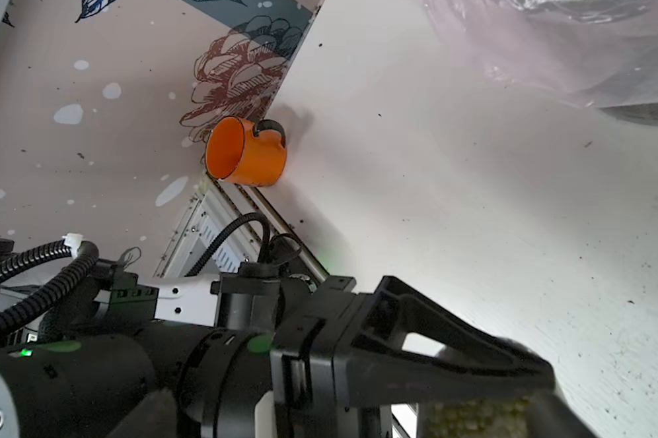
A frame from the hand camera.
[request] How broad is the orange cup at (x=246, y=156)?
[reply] It measures about 0.116 m.
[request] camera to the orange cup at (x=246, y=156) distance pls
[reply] Roughly 0.600 m.
